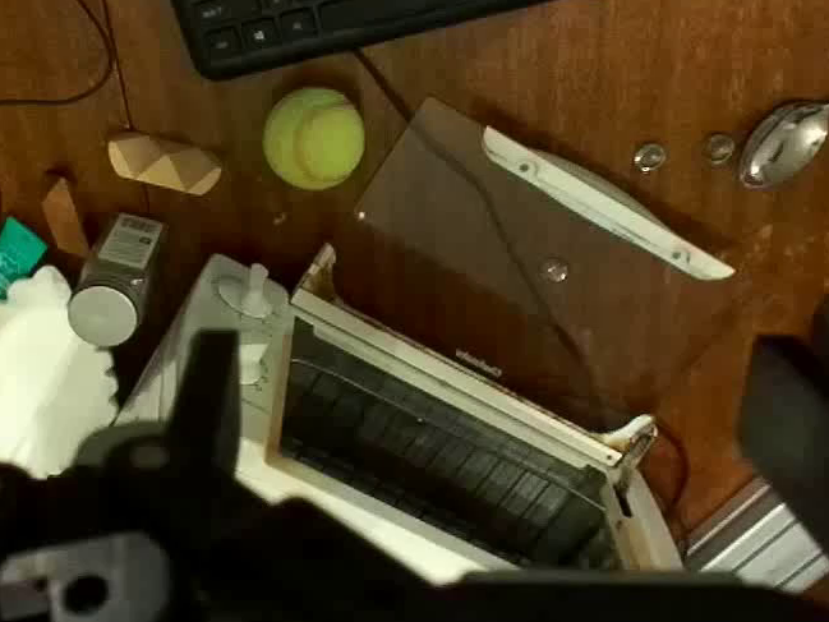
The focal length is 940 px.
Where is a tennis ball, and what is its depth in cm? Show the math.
Position in the image: (317, 127)
Edges: (313, 88), (313, 189)
Size in the image = 189 − 88 = 101 px
Physical size ≈ 6.1 cm
Distance = focal length × physical size / size in the image = 940 × 6.1 / 101 = 56.8 cm
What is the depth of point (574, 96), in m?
0.601
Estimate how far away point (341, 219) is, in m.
0.649
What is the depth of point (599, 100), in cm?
60.2
